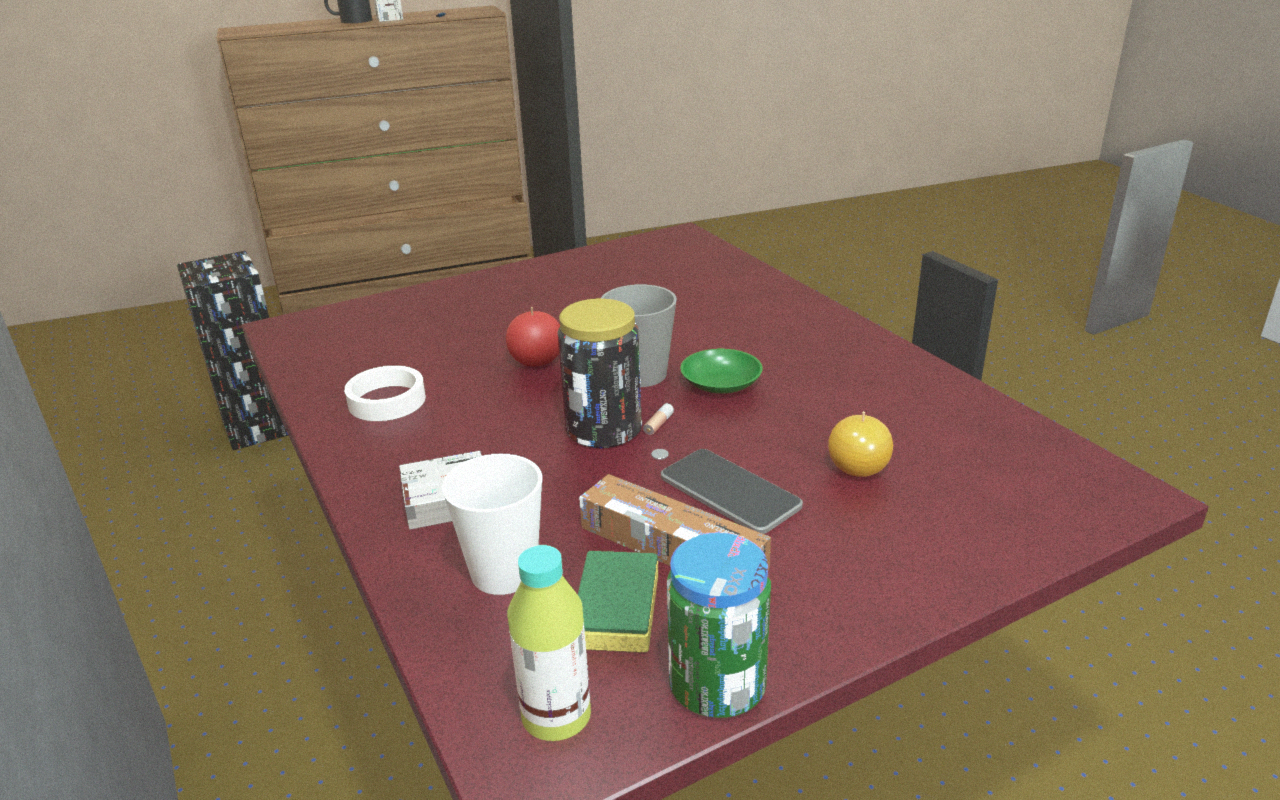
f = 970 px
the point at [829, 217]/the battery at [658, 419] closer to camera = the battery at [658, 419]
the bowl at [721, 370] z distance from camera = 120 cm
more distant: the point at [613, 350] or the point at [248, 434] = the point at [248, 434]
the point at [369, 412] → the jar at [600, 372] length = 30 cm
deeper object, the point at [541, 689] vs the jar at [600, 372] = the jar at [600, 372]
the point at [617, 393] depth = 103 cm
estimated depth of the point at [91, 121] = 281 cm
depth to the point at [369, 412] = 113 cm
